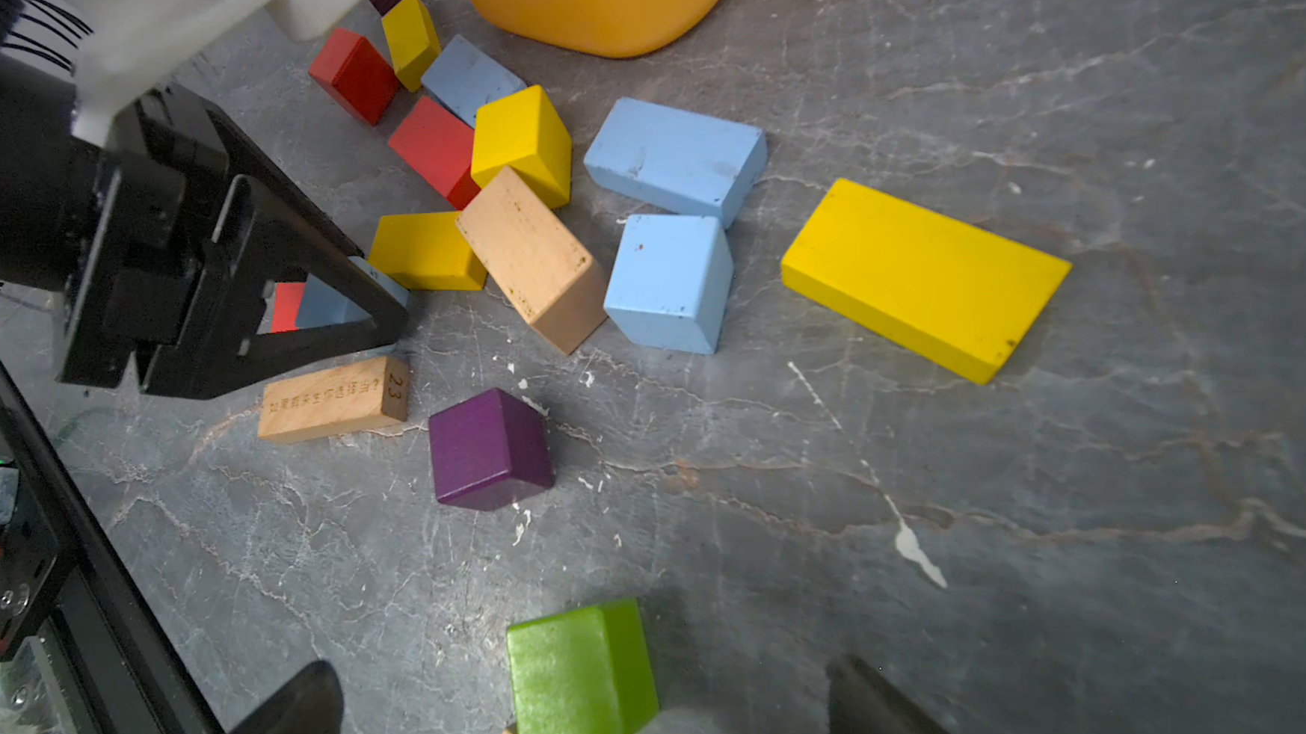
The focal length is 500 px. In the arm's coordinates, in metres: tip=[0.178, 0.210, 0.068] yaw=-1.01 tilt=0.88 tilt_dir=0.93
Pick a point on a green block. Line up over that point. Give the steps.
Green block: pixel (578, 677)
Where the gripper would land: (669, 648)
Error right in the picture ≈ -0.016 m
Error up in the picture ≈ -0.004 m
Picture right, in the arm's axes = (cos(yaw), sin(yaw)) = (cos(-1.01), sin(-1.01)) = (0.532, -0.847)
Picture up, in the arm's axes = (-sin(yaw), cos(yaw)) = (0.847, 0.532)
Move = error right · picture right + error up · picture up = -0.016 · (0.532, -0.847) + (-0.004) · (0.847, 0.532) = (-0.012, 0.011) m
Goal = tip + move = (0.178, 0.210) + (-0.012, 0.011) = (0.166, 0.221) m
Distance to move = √((-0.012)² + 0.011²) = 0.016 m
Lined up before moving (within 0.02 m)? 0.016 < 0.02, so yes
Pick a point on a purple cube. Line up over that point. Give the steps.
Purple cube: pixel (490, 451)
Where the gripper would land: (669, 648)
Error right in the picture ≈ -0.046 m
Error up in the picture ≈ 0.053 m
Picture right, in the arm's axes = (cos(yaw), sin(yaw)) = (cos(-1.01), sin(-1.01)) = (0.532, -0.847)
Picture up, in the arm's axes = (-sin(yaw), cos(yaw)) = (0.847, 0.532)
Move = error right · picture right + error up · picture up = -0.046 · (0.532, -0.847) + 0.053 · (0.847, 0.532) = (0.020, 0.067) m
Goal = tip + move = (0.178, 0.210) + (0.020, 0.067) = (0.198, 0.277) m
Distance to move = √(0.020² + 0.067²) = 0.070 m
Lined up before moving (within 0.02 m)? 0.070 ≥ 0.02, so no
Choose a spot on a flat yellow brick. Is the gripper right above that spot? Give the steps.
Flat yellow brick: pixel (920, 276)
Where the gripper would land: (669, 648)
Error right in the picture ≈ 0.077 m
Error up in the picture ≈ 0.090 m
Picture right, in the arm's axes = (cos(yaw), sin(yaw)) = (cos(-1.01), sin(-1.01)) = (0.532, -0.847)
Picture up, in the arm's axes = (-sin(yaw), cos(yaw)) = (0.847, 0.532)
Move = error right · picture right + error up · picture up = 0.077 · (0.532, -0.847) + 0.090 · (0.847, 0.532) = (0.117, -0.017) m
Goal = tip + move = (0.178, 0.210) + (0.117, -0.017) = (0.295, 0.193) m
Distance to move = √(0.117² + (-0.017)²) = 0.118 m
Lined up (within 0.02 m)? 0.118 ≥ 0.02, so no
